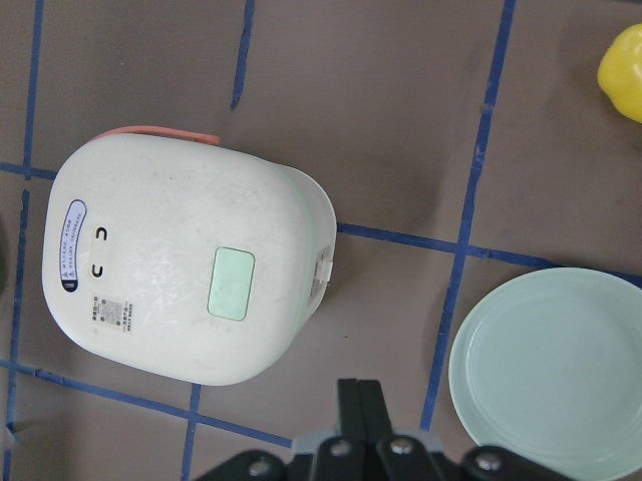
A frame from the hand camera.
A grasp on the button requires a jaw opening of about 26 mm.
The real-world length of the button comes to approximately 45 mm.
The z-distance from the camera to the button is 297 mm.
